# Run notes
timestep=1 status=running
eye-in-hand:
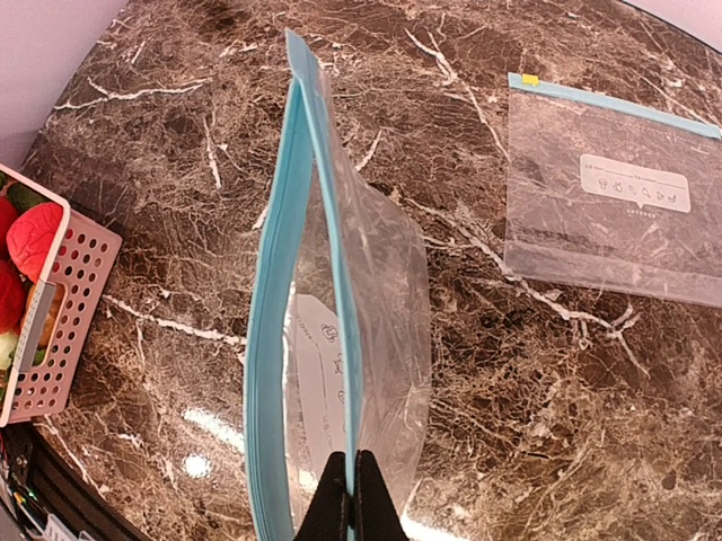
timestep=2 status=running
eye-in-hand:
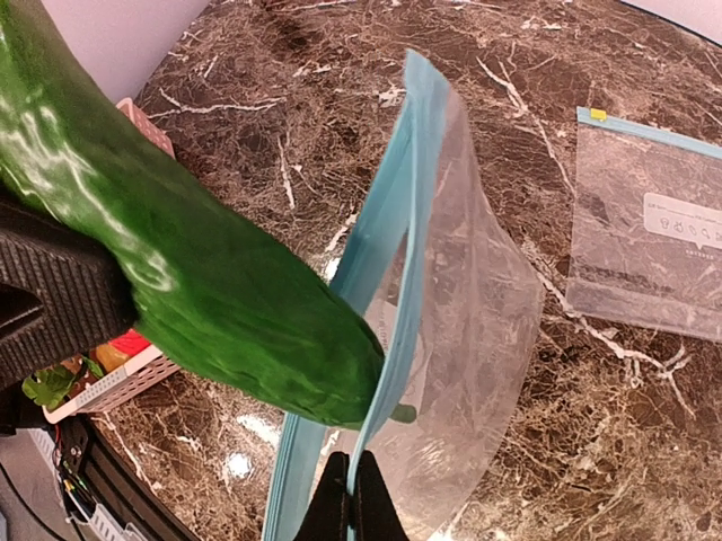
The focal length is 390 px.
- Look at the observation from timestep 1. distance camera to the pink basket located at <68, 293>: 26.3 centimeters
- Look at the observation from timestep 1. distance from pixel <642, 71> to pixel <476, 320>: 30.6 centimeters
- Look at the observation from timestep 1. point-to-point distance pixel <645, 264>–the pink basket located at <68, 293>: 46.4 centimeters
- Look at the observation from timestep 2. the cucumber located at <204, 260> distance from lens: 5.6 centimeters
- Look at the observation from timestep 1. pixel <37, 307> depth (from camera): 22.9 centimeters
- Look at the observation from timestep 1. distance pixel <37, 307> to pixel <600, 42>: 55.5 centimeters
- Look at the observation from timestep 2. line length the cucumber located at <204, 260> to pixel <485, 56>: 36.8 centimeters
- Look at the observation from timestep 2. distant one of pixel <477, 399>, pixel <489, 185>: Pixel <489, 185>
